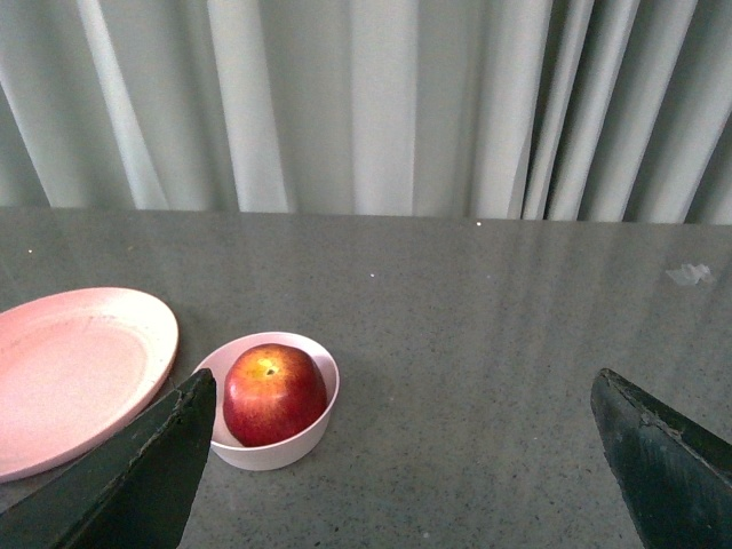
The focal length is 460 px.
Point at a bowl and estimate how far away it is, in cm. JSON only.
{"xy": [272, 456], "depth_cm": 33.9}
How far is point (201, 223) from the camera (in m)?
0.738
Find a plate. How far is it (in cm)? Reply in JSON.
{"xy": [87, 353], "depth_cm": 46.2}
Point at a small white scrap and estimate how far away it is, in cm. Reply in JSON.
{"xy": [687, 275], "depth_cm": 58.6}
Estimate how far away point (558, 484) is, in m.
0.338
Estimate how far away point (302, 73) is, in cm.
65.4
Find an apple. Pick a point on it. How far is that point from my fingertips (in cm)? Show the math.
Where the fingertips would meet: at (402, 382), depth ≈ 10.0 cm
Apple: at (276, 397), depth ≈ 33.7 cm
Ahead = object depth − fingertip depth = 33.7 − 10.0 = 23.7 cm
Right of the fingertips ≈ -7.5 cm
Down from the fingertips ≈ 6.5 cm
Distance = √(ahead² + right² + down²) = √(23.7² + (-7.5)² + 6.5²) = 25.7 cm
